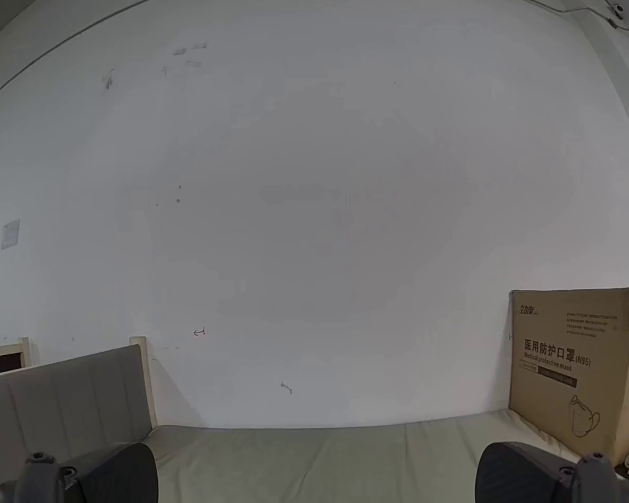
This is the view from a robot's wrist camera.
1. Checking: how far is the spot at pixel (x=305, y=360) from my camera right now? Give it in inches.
40.6 in or so.
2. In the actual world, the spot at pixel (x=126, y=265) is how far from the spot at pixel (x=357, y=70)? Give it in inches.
That's roughly 52.4 in.
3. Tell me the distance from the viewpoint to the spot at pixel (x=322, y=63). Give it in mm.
1242 mm, roughly.
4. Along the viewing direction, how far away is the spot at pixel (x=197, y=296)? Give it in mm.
Maybe 1090 mm.
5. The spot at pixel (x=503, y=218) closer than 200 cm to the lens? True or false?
True
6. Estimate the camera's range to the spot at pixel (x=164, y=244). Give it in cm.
Estimated at 113.5 cm.
